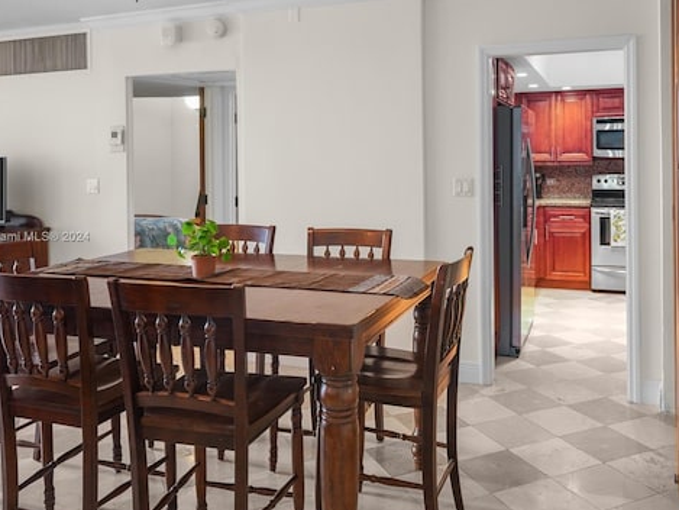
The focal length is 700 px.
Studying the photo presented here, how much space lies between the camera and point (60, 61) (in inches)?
203

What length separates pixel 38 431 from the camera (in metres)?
2.85

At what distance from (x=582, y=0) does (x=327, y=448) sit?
2961 millimetres

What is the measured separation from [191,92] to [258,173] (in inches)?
127

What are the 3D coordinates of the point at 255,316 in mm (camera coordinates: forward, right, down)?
(1977, -234, 172)

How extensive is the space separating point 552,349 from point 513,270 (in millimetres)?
668

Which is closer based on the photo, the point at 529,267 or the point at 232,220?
the point at 529,267

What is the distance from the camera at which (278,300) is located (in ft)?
7.27

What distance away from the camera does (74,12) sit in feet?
15.6

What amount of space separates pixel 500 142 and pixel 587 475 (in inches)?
91.8

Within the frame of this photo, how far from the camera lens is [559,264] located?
7369mm

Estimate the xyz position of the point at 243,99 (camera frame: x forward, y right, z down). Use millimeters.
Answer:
(4505, -613, -1002)

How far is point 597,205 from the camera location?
23.5 feet

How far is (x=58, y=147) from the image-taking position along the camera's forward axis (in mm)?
5254

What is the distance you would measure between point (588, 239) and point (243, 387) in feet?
20.1

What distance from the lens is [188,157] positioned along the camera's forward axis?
31.1ft

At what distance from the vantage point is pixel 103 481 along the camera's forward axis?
2845mm

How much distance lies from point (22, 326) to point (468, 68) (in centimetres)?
285

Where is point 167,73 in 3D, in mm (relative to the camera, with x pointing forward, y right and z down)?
(4811, -1177, -1245)

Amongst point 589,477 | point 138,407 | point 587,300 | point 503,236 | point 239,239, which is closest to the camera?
point 138,407

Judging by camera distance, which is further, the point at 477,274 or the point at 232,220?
the point at 232,220

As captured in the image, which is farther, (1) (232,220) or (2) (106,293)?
(1) (232,220)

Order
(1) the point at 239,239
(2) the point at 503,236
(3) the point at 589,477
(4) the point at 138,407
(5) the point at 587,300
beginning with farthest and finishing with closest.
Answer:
(5) the point at 587,300
(2) the point at 503,236
(1) the point at 239,239
(3) the point at 589,477
(4) the point at 138,407
